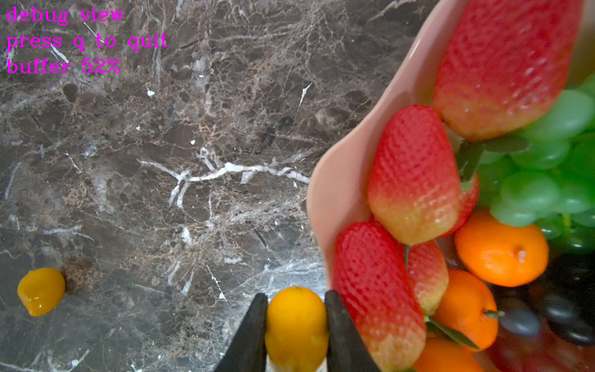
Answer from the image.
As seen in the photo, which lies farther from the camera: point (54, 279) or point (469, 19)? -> point (54, 279)
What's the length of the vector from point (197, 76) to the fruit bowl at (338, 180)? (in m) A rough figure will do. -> 0.15
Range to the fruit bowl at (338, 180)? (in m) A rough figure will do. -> 0.10
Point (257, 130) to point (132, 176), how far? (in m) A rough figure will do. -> 0.13
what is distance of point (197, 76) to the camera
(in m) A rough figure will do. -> 0.18
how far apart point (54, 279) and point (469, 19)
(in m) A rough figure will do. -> 0.35
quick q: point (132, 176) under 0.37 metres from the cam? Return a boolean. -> True
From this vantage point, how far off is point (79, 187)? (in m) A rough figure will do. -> 0.20
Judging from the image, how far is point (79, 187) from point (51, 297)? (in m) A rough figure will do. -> 0.10
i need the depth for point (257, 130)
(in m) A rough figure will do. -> 0.17
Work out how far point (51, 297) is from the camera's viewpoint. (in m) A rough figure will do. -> 0.19
